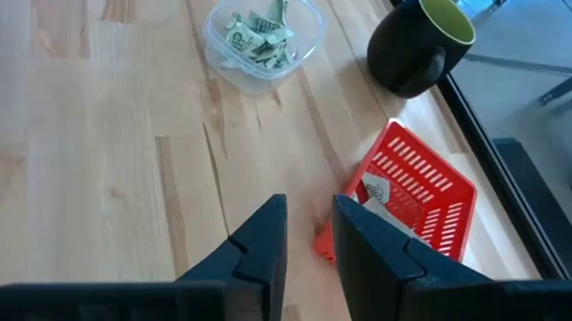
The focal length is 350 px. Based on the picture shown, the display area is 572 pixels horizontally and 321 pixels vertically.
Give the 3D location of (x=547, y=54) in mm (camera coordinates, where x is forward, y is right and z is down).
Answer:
(3149, 2376, -966)

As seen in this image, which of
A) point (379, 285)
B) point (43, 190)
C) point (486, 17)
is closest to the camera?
point (379, 285)

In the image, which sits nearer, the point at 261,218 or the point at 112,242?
the point at 261,218

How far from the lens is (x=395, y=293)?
67 mm

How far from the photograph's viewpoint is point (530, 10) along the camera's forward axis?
11.541 ft

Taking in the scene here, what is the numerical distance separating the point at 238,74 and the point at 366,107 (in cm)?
16.2

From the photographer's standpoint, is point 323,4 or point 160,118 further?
point 323,4

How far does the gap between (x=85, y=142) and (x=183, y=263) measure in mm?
119

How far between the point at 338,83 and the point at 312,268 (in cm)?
22.8

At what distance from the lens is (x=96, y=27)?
0.316m

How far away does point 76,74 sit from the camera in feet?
0.942

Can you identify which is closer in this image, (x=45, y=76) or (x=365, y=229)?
(x=365, y=229)

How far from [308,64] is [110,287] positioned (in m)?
0.401

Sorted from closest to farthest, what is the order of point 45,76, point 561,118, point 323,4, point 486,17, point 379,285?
1. point 379,285
2. point 45,76
3. point 323,4
4. point 561,118
5. point 486,17

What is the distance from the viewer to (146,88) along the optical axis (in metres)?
0.309

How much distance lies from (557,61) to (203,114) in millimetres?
3904

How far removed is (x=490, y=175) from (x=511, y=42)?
315.0 centimetres

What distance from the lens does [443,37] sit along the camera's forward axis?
1.209 feet

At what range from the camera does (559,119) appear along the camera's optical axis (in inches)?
102.44

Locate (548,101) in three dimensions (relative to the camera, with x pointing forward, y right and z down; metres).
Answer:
(2.681, 2.025, -0.455)

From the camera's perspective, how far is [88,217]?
242 millimetres

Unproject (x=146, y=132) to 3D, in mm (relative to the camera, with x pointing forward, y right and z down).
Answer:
(290, -116, -23)

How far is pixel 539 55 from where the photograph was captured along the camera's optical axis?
3.053 metres
